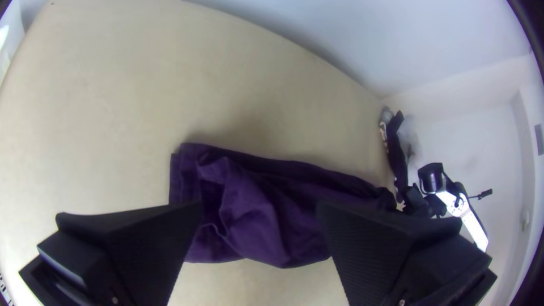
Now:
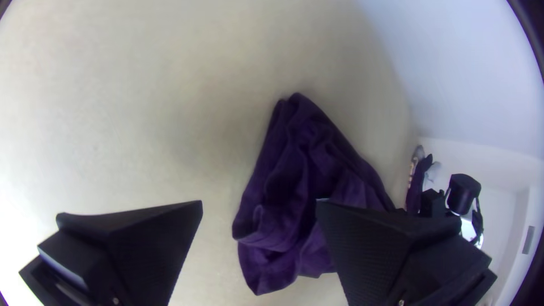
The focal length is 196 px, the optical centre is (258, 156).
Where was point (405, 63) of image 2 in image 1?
[334, 39]
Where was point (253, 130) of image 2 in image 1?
[161, 184]
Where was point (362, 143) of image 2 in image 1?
[285, 146]
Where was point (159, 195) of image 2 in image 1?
hidden
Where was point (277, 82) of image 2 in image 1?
[168, 142]
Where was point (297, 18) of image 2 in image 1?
[171, 81]
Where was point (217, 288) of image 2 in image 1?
[189, 299]
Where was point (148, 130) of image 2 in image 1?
[101, 207]
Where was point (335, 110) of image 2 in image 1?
[235, 134]
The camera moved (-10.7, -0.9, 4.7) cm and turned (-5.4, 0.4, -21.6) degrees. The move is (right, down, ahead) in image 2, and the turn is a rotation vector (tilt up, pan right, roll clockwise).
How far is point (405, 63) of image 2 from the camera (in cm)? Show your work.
Same point in image 1: (334, 39)
Lens distortion: too large to triangulate
Depth by eye ≈ 48.5 cm
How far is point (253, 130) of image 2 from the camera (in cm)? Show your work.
Same point in image 1: (161, 184)
Lens distortion: too large to triangulate
Depth by eye ≈ 15.3 cm
